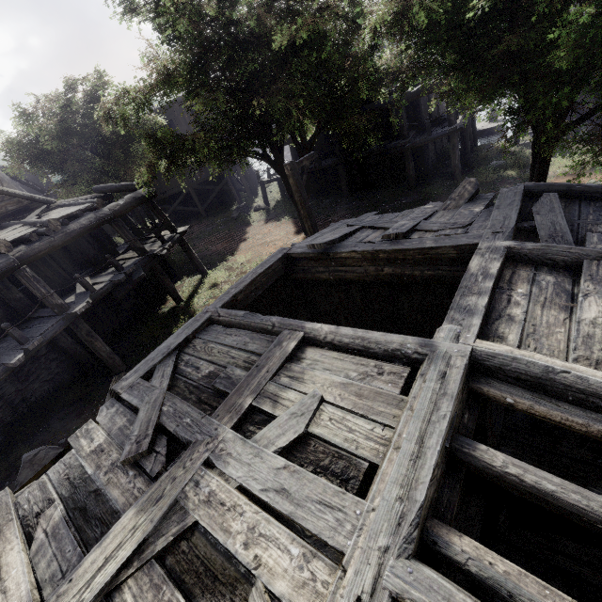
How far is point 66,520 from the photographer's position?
133 inches

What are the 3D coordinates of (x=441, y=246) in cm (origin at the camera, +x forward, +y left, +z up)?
(511, -239, 92)

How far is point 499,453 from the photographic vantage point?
8.61ft

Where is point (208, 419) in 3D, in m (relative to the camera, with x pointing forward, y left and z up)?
(3.72, 1.14, -1.47)

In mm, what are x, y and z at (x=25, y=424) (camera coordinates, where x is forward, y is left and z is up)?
(9445, 8634, -3881)

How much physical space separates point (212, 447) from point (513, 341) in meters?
3.56

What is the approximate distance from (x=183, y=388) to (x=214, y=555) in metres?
2.42

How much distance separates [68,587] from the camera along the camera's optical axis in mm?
2637

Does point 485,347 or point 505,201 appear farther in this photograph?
point 505,201

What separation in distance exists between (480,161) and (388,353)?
19652 mm

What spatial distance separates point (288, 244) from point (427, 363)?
14312mm

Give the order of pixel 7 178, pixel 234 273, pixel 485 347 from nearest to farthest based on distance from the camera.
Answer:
1. pixel 485 347
2. pixel 234 273
3. pixel 7 178

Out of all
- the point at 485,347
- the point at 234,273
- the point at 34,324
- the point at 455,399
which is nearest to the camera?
the point at 455,399

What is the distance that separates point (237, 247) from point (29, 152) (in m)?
15.2

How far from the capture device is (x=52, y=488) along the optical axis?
12.7 feet

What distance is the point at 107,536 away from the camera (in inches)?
114

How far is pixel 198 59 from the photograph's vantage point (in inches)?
397

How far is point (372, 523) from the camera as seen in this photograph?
2258mm

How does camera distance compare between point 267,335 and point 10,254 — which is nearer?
point 267,335

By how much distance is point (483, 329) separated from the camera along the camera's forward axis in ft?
11.7

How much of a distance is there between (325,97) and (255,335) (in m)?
11.9

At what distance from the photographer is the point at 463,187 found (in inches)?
287

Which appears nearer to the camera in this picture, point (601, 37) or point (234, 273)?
point (601, 37)
